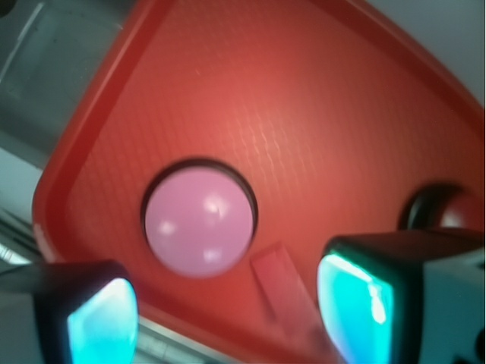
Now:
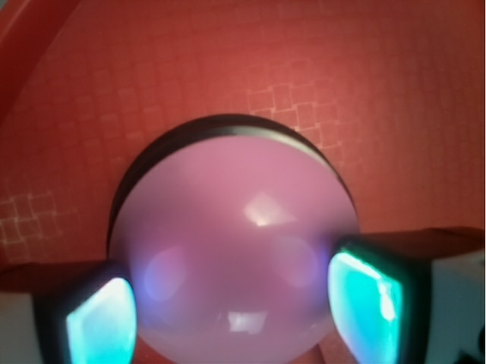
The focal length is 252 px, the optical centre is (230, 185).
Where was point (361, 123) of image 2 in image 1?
[257, 151]
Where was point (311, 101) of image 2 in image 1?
[231, 144]
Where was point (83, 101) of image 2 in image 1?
[121, 157]
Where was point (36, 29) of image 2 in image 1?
[94, 125]
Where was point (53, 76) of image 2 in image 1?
[103, 147]
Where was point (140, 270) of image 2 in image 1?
[160, 226]
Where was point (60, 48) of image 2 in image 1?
[105, 132]
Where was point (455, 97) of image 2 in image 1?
[309, 130]
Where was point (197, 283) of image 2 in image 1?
[184, 228]
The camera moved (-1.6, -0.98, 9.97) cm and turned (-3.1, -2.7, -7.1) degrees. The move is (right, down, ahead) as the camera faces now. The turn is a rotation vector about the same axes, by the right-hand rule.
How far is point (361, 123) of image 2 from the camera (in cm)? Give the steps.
In image 1: (257, 151)
Lens distortion: small
Corrected for the turn = (257, 151) rotated by (3.1, 2.7, 7.1) degrees = (274, 141)
Parallax in x = 274 − 361 = -87 px
Pixels from centre = 274 − 230 = 44 px
Depth = (focal length × move right − pixels from centre × move ahead) ÷ parallax = (252 × (-1.6) − 44 × 9.97) ÷ (-87) = (-403.2 − 438.68) ÷ (-87) = -841.88 ÷ (-87) = 9.7 cm
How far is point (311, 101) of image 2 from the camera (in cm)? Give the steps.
In image 1: (231, 144)
Lens distortion: small
Corrected for the turn = (231, 144) rotated by (3.1, 2.7, 7.1) degrees = (249, 131)
Parallax in x = 249 − 311 = -62 px
Pixels from centre = 249 − 230 = 19 px
Depth = (focal length × move right − pixels from centre × move ahead) ÷ parallax = (252 × (-1.6) − 19 × 9.97) ÷ (-62) = (-403.2 − 189.43) ÷ (-62) = -592.63 ÷ (-62) = 9.6 cm
